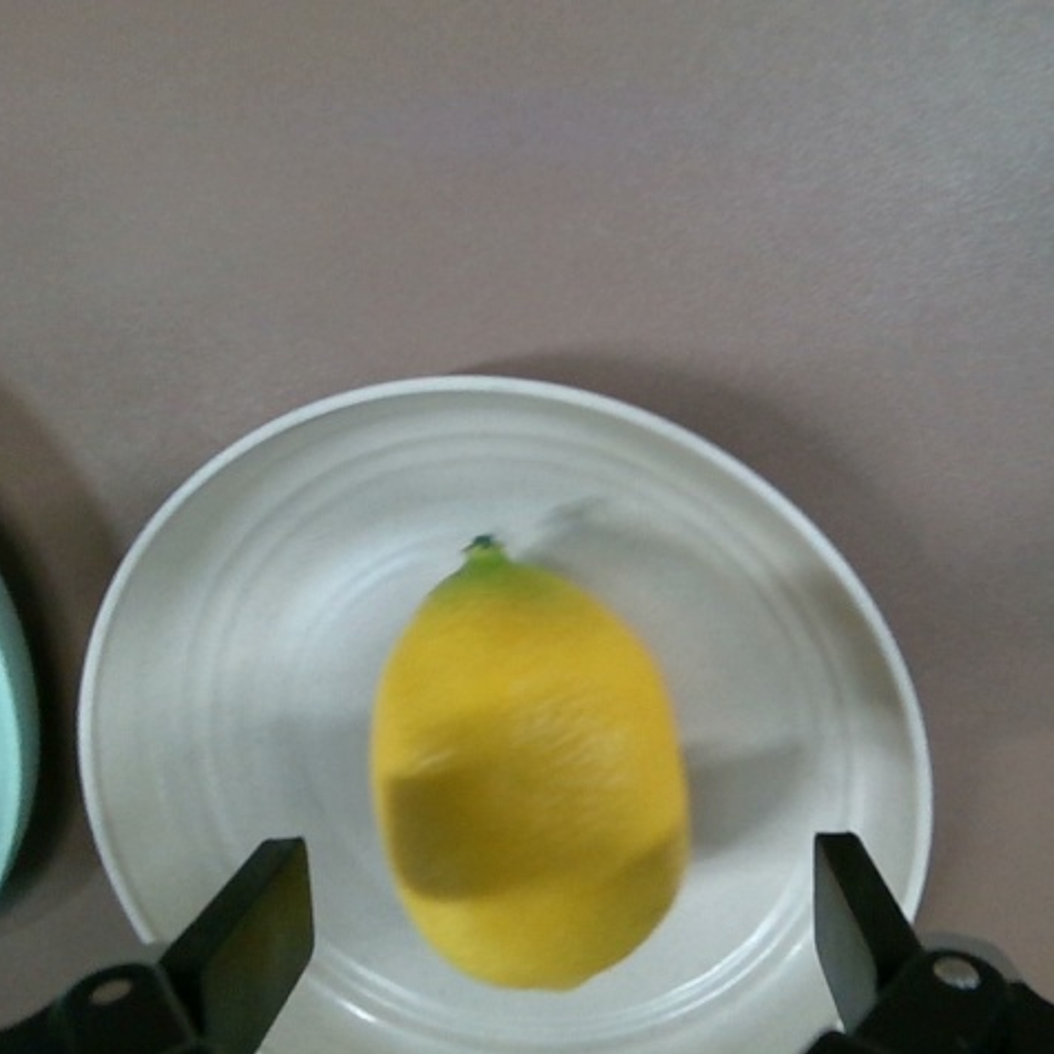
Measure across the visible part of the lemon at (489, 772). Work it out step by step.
Actual size ≈ 6.3 cm
Edge pixels: (372, 798), (677, 731)
Size in the image = sqrt((677 - 372)^2 + (798 - 731)^2) = 312 px
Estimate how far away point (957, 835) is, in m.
0.21
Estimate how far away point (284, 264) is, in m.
0.20
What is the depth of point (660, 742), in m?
0.17
